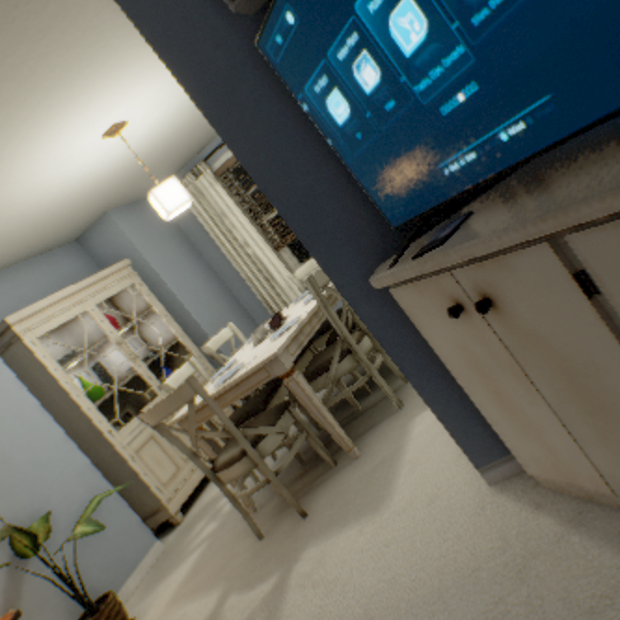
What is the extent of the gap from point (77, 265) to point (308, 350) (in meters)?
2.68

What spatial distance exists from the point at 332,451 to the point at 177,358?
2603 mm

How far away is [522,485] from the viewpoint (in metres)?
2.13

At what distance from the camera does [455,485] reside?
245 centimetres

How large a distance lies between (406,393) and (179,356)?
9.37ft

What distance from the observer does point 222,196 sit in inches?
242

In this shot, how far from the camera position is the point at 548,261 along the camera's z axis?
1.22 m

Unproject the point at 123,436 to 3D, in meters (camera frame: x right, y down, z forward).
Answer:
(-1.41, 0.96, 4.71)

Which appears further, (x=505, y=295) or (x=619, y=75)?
(x=505, y=295)

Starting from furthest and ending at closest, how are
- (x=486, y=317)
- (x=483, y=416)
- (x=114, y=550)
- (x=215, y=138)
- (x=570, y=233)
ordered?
(x=215, y=138), (x=114, y=550), (x=483, y=416), (x=486, y=317), (x=570, y=233)

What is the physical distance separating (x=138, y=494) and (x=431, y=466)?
281cm

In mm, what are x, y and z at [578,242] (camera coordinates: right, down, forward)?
(522, -132, 1117)

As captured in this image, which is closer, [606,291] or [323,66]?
[606,291]

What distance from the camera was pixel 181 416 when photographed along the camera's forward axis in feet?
12.0

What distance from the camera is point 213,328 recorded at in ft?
20.2

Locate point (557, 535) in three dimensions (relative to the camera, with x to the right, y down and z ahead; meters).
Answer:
(0.76, 0.68, 1.80)

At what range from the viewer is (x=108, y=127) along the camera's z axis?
3947mm

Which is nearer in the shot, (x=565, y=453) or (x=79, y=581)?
(x=565, y=453)

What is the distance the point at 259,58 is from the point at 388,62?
2.26 feet

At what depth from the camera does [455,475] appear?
2.51 metres

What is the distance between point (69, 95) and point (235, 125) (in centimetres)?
158

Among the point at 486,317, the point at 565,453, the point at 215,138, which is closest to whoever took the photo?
the point at 486,317

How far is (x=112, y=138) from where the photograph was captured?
418cm
